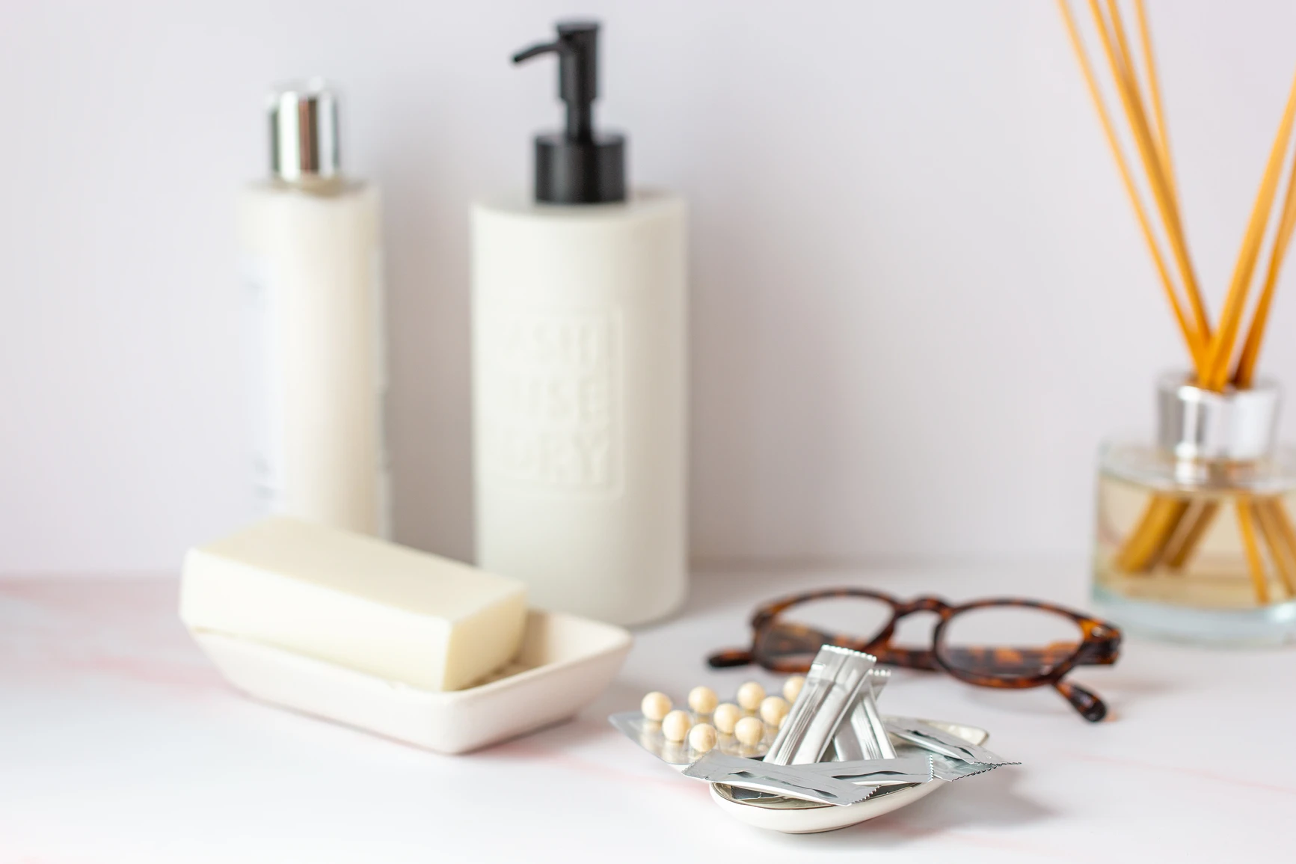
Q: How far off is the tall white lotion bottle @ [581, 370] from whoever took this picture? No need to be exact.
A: 75 centimetres.
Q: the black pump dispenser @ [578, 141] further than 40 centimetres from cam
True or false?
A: True.
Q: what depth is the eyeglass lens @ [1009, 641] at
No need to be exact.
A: 76 centimetres.
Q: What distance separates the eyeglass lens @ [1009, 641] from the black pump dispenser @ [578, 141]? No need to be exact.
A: 22 centimetres.
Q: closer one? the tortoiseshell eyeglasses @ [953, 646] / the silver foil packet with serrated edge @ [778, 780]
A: The silver foil packet with serrated edge.
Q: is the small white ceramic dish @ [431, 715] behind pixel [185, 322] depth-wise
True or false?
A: False.
